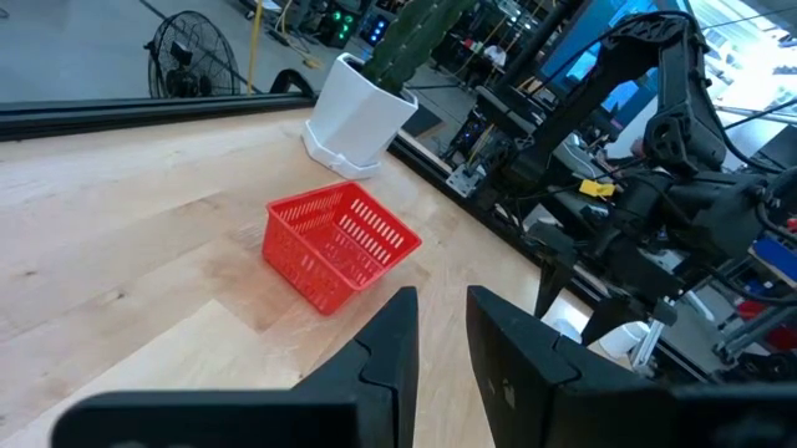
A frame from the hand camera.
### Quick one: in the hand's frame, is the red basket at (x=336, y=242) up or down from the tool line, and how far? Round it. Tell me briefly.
Go 5 inches down.

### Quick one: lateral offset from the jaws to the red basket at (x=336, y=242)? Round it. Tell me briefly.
My estimate is 3 inches to the left.

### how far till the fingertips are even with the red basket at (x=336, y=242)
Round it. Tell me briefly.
Estimated 13 inches.

